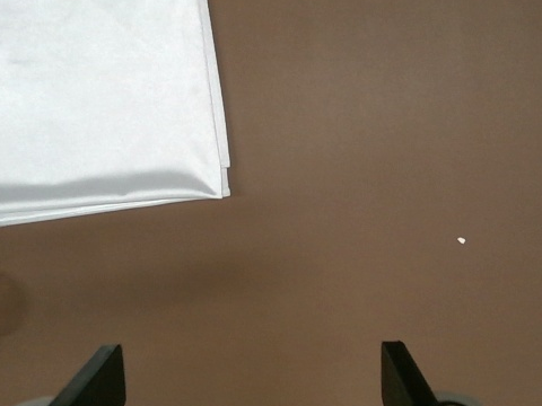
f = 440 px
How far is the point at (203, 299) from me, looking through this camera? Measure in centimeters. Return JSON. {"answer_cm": 60.8}
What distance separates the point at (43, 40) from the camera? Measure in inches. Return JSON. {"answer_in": 22.4}
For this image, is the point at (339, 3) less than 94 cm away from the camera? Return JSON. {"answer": true}
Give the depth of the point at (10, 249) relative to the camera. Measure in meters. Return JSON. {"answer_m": 0.609}
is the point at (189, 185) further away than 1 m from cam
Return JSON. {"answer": false}
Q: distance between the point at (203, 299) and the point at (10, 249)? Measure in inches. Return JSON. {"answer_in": 10.8}
